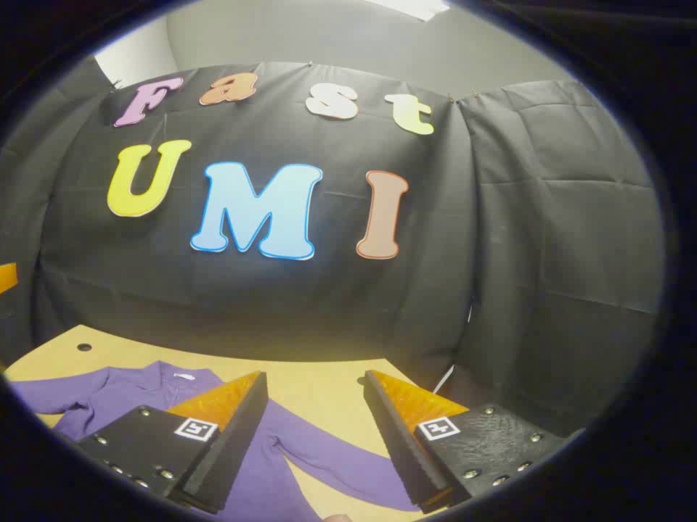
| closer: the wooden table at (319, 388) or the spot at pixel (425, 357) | the wooden table at (319, 388) |
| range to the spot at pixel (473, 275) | 761mm |
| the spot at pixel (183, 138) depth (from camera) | 504mm |
